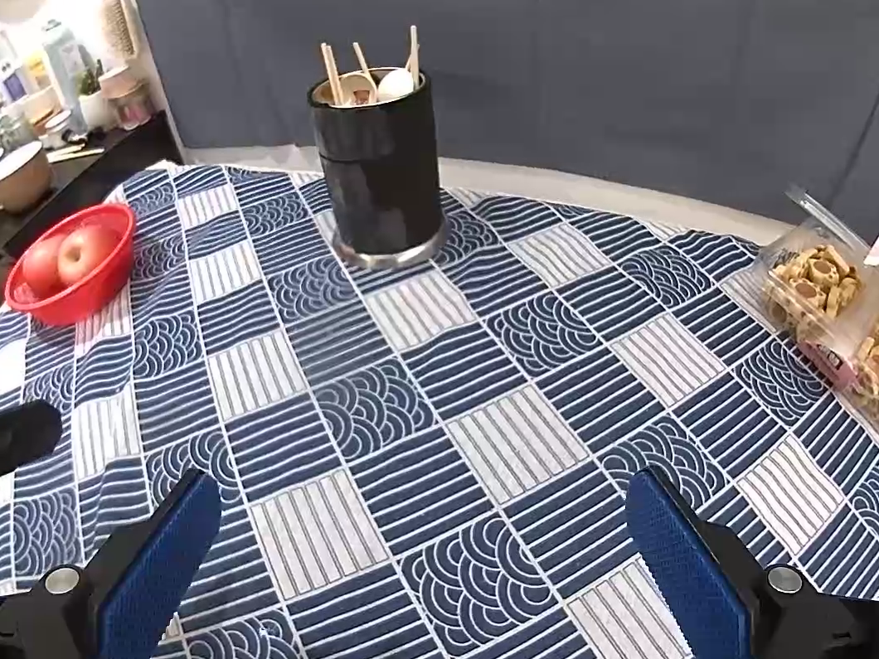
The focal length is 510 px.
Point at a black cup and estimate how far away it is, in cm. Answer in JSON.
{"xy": [378, 152], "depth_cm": 38.9}
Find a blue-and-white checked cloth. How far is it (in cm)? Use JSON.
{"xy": [424, 612], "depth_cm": 26.2}
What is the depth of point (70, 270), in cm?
43.0
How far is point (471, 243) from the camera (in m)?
0.482
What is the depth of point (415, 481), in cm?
32.2
